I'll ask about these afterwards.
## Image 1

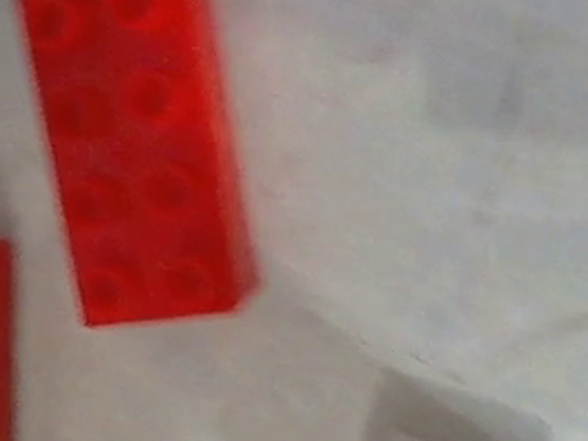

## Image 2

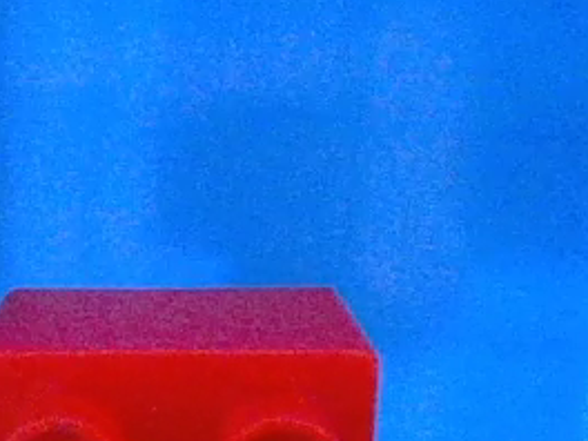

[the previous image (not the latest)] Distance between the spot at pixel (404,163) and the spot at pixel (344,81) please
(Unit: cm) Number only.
1.9
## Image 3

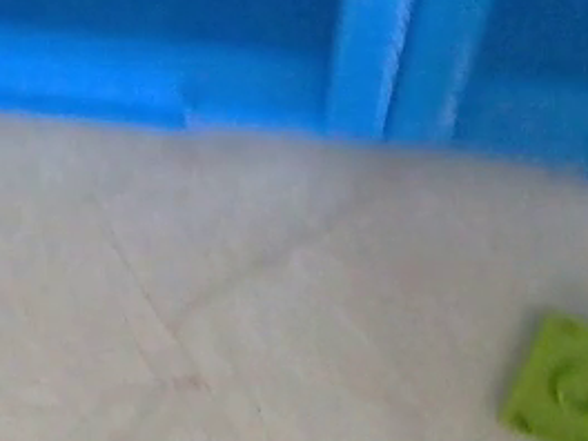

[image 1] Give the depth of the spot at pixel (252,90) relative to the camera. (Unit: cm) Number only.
17.1
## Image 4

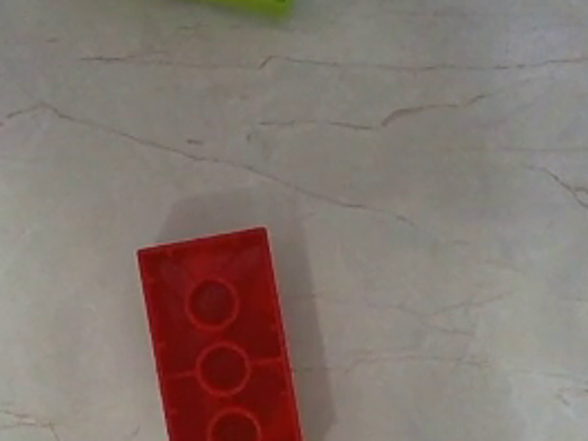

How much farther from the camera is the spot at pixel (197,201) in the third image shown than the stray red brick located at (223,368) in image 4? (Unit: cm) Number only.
3.3
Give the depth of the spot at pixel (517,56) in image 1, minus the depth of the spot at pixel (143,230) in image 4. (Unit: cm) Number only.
-7.0
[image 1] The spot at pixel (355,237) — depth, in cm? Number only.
17.2
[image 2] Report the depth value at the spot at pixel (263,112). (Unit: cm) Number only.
14.2
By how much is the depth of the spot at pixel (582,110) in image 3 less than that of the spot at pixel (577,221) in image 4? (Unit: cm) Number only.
5.4
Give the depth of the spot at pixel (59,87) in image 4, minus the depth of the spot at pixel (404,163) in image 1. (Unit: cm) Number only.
6.7
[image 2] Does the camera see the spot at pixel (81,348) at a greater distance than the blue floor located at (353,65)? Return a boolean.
False
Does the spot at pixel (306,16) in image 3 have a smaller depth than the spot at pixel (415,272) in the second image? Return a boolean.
False
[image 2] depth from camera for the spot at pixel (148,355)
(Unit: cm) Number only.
6.2
